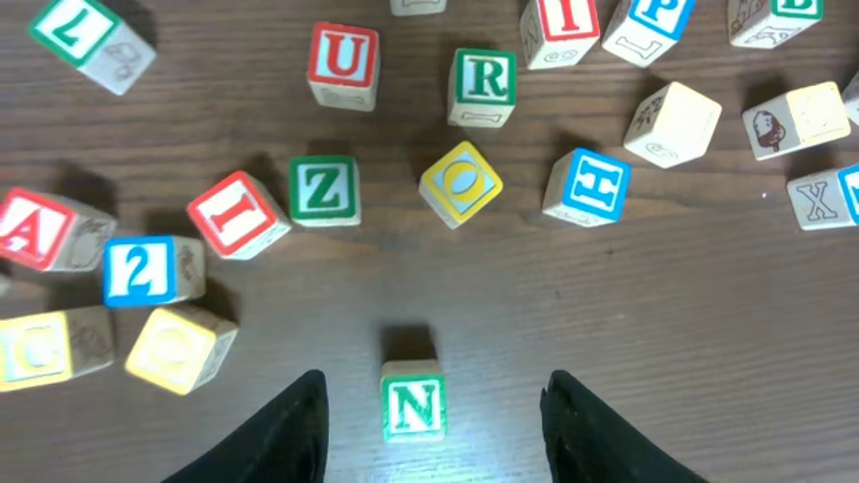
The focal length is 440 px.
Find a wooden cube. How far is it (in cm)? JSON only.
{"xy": [797, 121], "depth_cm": 22.6}
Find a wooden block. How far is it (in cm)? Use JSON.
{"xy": [461, 181], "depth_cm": 20.7}
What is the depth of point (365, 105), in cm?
22.5
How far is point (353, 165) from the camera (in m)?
0.20
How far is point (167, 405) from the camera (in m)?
0.22
